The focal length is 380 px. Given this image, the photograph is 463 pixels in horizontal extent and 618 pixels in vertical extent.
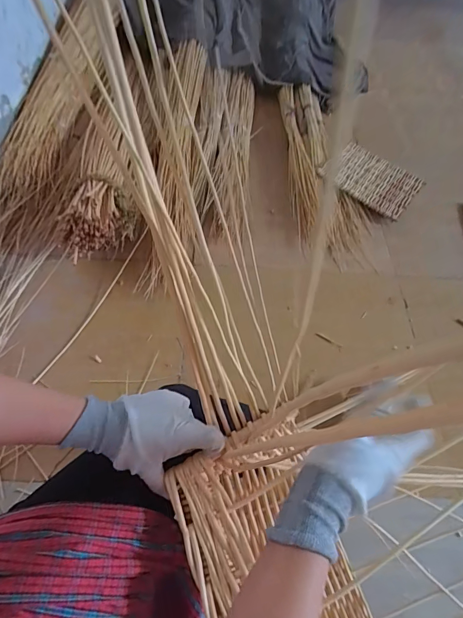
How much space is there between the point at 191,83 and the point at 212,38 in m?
0.478

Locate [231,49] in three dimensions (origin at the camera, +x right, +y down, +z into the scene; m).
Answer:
(0.001, -1.178, 1.750)

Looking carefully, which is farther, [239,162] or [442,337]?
[239,162]

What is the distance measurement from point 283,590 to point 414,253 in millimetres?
1068

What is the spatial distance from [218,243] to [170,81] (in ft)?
2.352

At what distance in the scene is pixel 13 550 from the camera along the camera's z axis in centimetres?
39.3

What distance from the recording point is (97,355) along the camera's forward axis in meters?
0.925

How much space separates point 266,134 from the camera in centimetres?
145.1

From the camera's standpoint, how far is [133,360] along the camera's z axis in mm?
923

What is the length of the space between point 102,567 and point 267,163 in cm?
126.7

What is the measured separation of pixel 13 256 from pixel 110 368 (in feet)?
1.473

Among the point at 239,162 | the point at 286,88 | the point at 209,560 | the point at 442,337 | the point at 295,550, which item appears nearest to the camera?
the point at 295,550

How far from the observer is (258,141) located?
145.2cm

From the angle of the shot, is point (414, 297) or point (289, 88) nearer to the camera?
point (414, 297)

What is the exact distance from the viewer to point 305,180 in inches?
50.18

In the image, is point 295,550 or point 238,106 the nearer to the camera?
point 295,550

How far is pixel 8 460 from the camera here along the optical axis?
0.778 metres

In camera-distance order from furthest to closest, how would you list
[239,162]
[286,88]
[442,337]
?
[286,88] > [239,162] > [442,337]

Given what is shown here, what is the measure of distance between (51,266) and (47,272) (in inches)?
0.93

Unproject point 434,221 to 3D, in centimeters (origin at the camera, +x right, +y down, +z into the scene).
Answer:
(63.0, -27.3, 119.6)

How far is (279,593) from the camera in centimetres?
26.8

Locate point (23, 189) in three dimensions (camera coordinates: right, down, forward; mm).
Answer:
(-614, -352, 1133)

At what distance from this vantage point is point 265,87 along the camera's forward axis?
1523 mm
